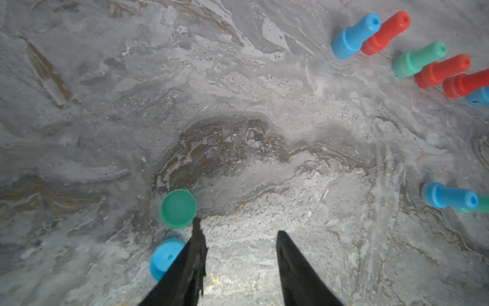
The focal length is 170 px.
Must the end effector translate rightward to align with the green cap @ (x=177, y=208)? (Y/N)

N

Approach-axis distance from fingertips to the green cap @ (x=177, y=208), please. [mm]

32 mm

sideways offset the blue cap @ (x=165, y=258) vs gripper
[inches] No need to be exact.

left: 2 in

